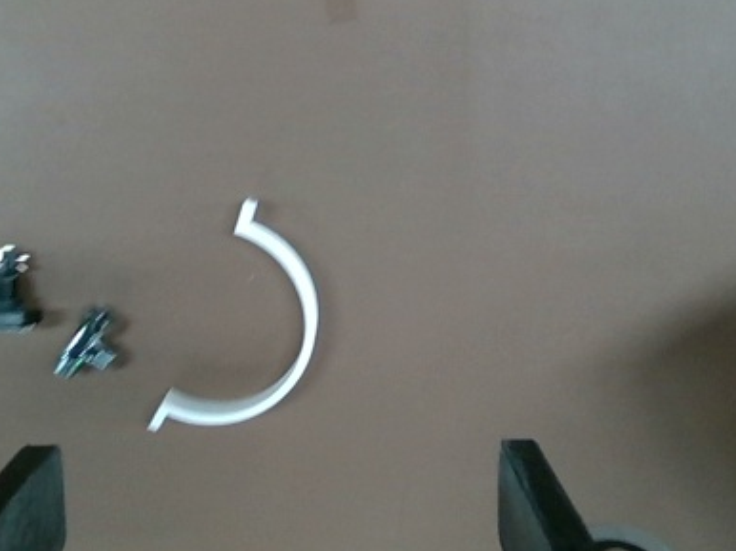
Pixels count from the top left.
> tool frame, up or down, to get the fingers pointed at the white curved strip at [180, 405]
down
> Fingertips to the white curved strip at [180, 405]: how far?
44.7 centimeters
